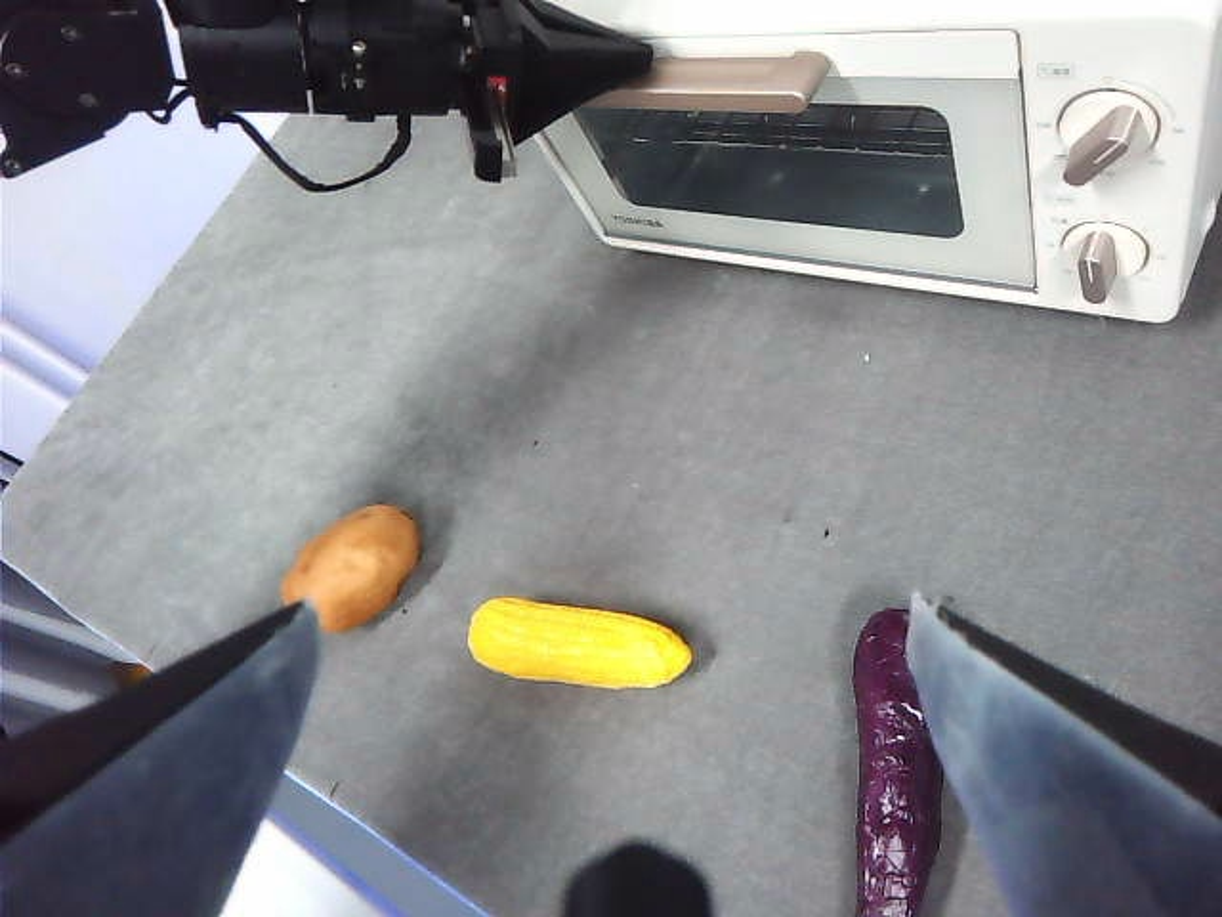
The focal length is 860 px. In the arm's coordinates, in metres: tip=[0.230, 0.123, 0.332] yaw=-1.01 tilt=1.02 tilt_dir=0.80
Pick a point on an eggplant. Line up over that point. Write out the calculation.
Eggplant: at (898, 767)
Where the gripper would land: (870, 900)
Error right in the picture ≈ 0.021 m
Error up in the picture ≈ 0.048 m
Picture right, in the arm's axes = (cos(yaw), sin(yaw)) = (cos(-1.01), sin(-1.01)) = (0.532, -0.847)
Picture up, in the arm's axes = (-sin(yaw), cos(yaw)) = (0.847, 0.532)
Move = error right × picture right + error up × picture up = 0.021 × (0.532, -0.847) + 0.048 × (0.847, 0.532) = (0.052, 0.008) m
Target = tip + move = (0.230, 0.123) + (0.052, 0.008) = (0.282, 0.131) m
Distance to move = √(0.052² + 0.008²) = 0.053 m
Lined up before the move (within 0.02 m)? 0.053 ≥ 0.02, so no
